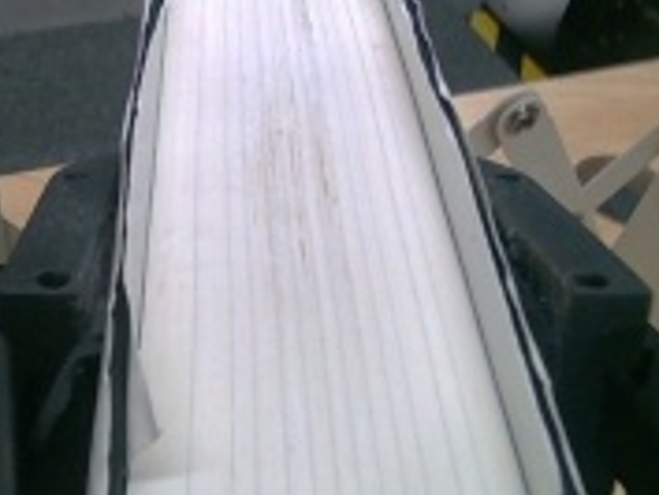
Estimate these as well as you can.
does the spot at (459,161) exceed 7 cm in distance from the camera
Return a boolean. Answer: true
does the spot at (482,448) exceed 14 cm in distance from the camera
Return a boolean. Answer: false
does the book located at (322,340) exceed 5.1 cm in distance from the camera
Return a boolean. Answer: true
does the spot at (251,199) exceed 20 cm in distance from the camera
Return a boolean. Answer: false
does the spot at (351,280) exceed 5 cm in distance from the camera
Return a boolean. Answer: true
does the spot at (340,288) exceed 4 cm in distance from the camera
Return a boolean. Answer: true
